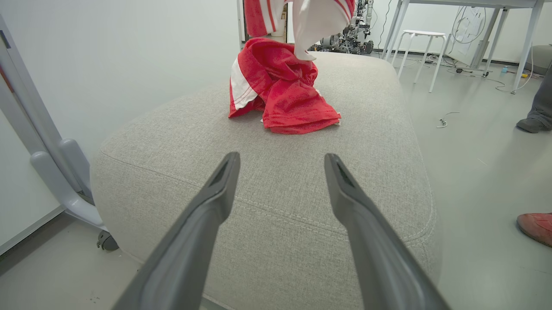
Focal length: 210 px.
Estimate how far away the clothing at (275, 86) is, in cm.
31.2
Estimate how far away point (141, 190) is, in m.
0.282
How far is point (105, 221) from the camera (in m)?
0.355
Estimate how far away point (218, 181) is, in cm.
8.5
